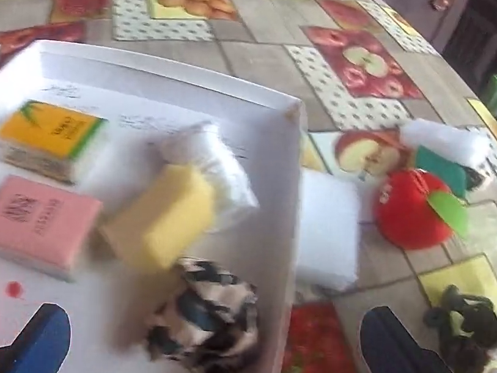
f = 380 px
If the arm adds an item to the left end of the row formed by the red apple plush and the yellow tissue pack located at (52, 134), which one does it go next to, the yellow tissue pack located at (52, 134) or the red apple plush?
The yellow tissue pack.

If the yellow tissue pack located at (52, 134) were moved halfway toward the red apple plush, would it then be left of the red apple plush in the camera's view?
Yes.

